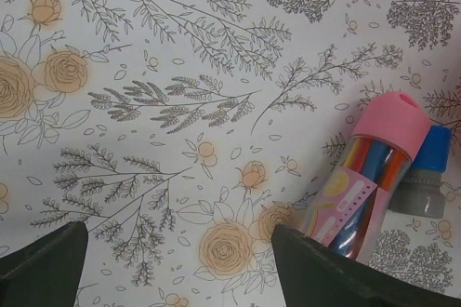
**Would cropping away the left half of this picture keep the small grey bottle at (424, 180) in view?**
Yes

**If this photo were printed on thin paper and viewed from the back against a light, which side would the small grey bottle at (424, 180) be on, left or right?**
Left

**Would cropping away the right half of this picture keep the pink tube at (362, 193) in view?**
No

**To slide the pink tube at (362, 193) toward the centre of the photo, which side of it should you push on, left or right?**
Right

